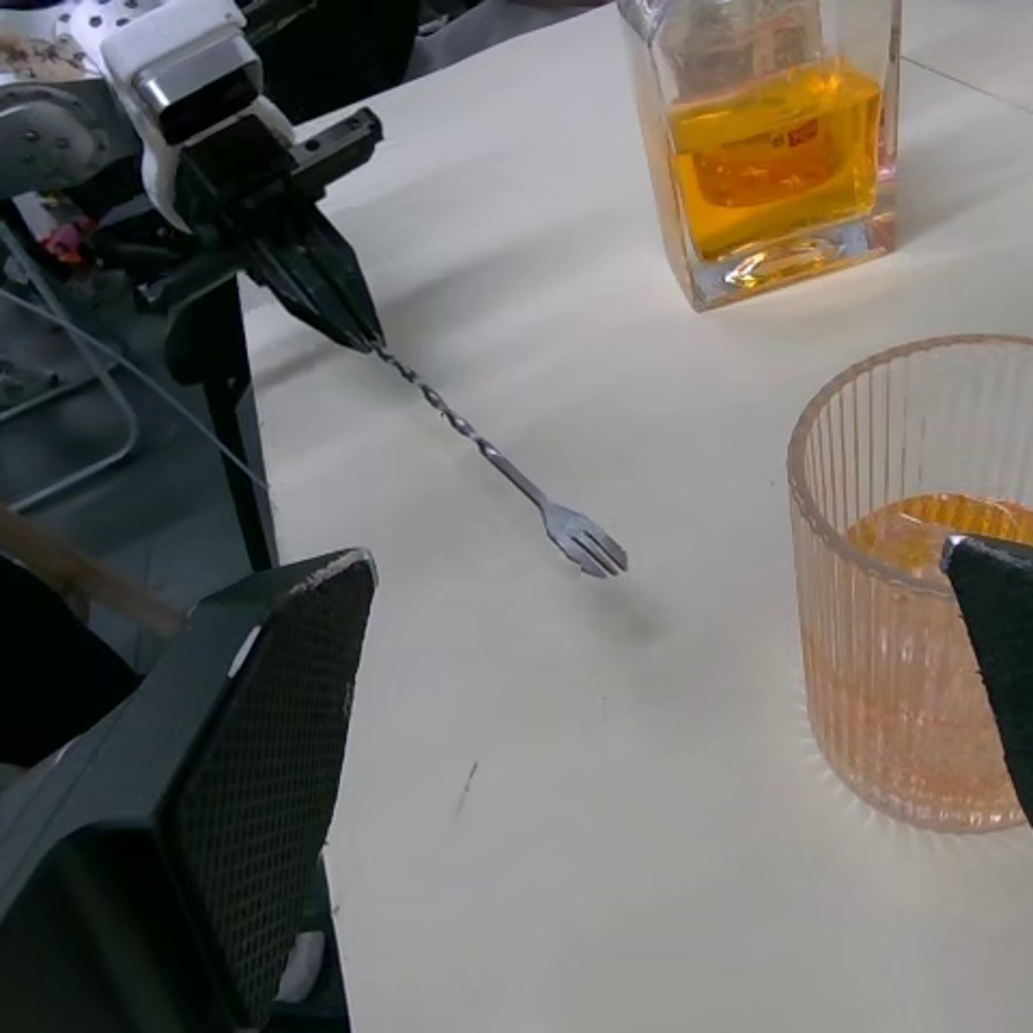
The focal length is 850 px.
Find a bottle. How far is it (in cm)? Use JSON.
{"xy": [765, 97], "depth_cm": 30.3}
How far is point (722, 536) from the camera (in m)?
0.27
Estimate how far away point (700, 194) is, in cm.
32.4
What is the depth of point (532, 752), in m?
0.24
